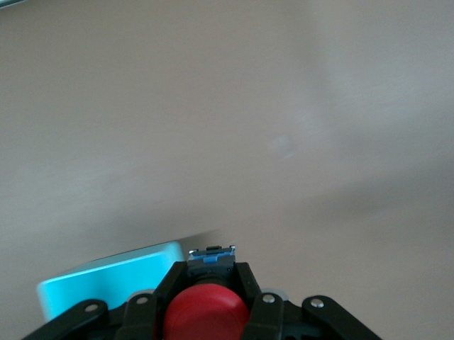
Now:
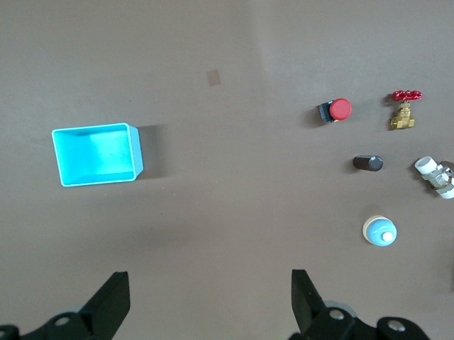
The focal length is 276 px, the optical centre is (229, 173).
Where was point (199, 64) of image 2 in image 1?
[260, 131]
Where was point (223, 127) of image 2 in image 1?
[311, 219]
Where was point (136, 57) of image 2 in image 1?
[162, 136]
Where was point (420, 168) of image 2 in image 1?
out of view
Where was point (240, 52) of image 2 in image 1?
[320, 103]
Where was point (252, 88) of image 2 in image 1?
[348, 152]
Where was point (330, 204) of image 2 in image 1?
out of view
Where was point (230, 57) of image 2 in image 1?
[307, 112]
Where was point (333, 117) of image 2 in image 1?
out of view
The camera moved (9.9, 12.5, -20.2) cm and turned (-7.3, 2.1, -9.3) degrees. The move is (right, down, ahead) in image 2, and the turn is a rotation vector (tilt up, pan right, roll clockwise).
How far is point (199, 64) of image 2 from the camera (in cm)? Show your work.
In image 1: (260, 131)
Lens distortion: small
With the camera's turn undone = (260, 131) rotated by (7.3, -2.1, 9.3) degrees = (260, 99)
Disparity in x = 260 - 199 = 61 px
Pixels from centre = 260 - 229 = 31 px
Depth = (focal length * move right - pixels from centre * move ahead) / disparity = (276 * 9.9 - 31 * (-20.2)) / 61 = (2732.4 - (-626.2)) / 61 = 3358.6 / 61 = 55.1 cm
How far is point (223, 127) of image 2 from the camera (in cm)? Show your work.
In image 1: (311, 219)
Lens distortion: small
With the camera's turn undone = (311, 219) rotated by (7.3, -2.1, 9.3) degrees = (293, 195)
Disparity in x = 293 - 223 = 70 px
Pixels from centre = 293 - 229 = 64 px
Depth = (focal length * move right - pixels from centre * move ahead) / disparity = (276 * 9.9 - 64 * (-20.2)) / 70 = (2732.4 - (-1292.8)) / 70 = 4025.2 / 70 = 57.5 cm
